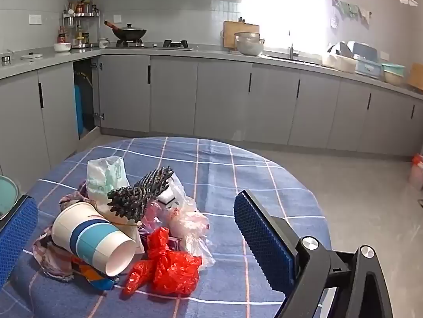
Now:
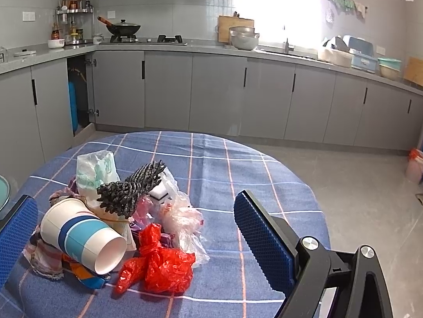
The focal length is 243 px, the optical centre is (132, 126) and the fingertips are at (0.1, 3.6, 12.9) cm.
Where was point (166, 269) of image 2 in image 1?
[174, 271]
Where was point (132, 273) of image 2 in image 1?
[140, 275]
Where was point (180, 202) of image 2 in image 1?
[188, 206]
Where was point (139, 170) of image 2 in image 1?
[147, 176]
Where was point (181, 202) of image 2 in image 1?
[188, 206]
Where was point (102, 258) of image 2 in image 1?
[112, 260]
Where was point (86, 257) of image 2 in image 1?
[97, 259]
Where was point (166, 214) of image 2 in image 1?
[174, 218]
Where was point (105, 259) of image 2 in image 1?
[115, 262]
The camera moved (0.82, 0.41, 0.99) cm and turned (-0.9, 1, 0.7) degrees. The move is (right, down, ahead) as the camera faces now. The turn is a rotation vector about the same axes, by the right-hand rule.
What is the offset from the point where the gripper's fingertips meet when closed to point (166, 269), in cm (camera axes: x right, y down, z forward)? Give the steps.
In image 1: (174, 271)
Lens distortion: too large to triangulate
Depth ≈ 22.9 cm
Right of the camera ≈ 3.7 cm
Down from the camera ≈ 15.5 cm
From the fingertips = (right, down, depth) - fingertips = (3.7, 15.5, 22.9) - (0.1, 3.6, 12.9) = (3.6, 11.9, 10.0) cm
Between the fingers? no
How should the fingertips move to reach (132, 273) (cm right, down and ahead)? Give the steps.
In image 1: (140, 275)
Lens distortion: too large to triangulate
Depth ≈ 24.5 cm
Right of the camera ≈ -0.1 cm
Down from the camera ≈ 17.1 cm
From the fingertips = (right, down, depth) - fingertips = (-0.1, 17.1, 24.5) - (0.1, 3.6, 12.9) = (-0.2, 13.5, 11.6) cm
Between the fingers? no
